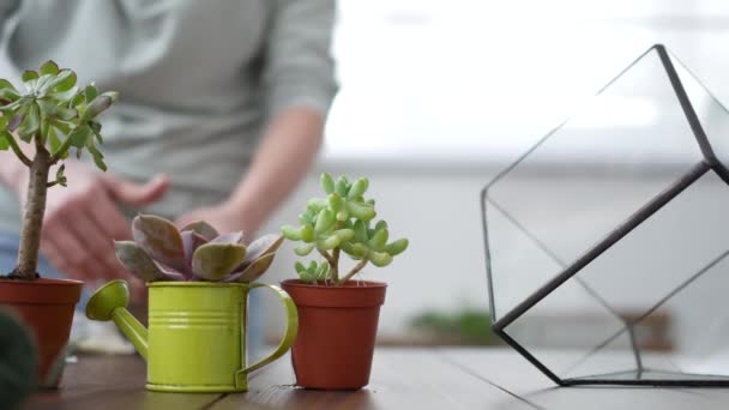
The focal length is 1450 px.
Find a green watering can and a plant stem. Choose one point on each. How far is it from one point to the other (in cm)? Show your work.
Green watering can: pixel (192, 333), depth ≈ 90.5 cm
Plant stem: pixel (34, 212), depth ≈ 87.8 cm
Difference across the image ≈ 12.0 cm
Depth difference = 90.5 - 87.8 = 2.7 cm
Total distance = √(difference across the image² + depth difference²) = √(12.0² + 2.7²) = 12.3 cm
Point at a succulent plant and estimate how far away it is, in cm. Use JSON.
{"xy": [193, 252], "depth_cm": 92.2}
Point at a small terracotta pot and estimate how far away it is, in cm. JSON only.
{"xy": [335, 332], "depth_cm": 95.5}
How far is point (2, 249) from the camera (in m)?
1.42
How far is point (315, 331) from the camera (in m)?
0.96
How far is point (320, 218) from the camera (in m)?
0.93
